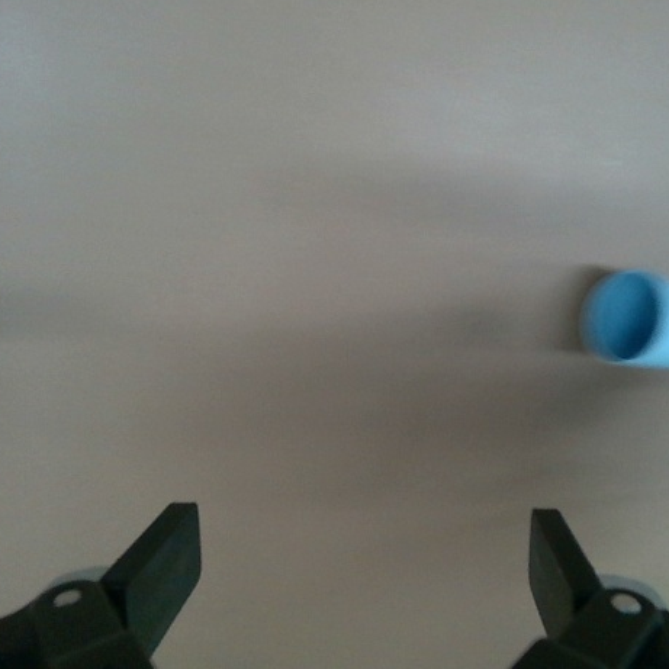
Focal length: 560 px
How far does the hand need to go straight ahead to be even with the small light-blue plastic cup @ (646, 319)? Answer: Around 0.324 m to go.
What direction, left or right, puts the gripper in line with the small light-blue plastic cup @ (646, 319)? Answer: I'm going with right.
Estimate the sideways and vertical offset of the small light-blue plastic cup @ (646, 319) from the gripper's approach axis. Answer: It's 0.222 m right and 0.040 m up in the gripper's frame.
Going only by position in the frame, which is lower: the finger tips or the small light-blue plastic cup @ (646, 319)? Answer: In the frame, the finger tips appear lower than the small light-blue plastic cup @ (646, 319).
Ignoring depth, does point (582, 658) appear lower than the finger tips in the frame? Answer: Yes.
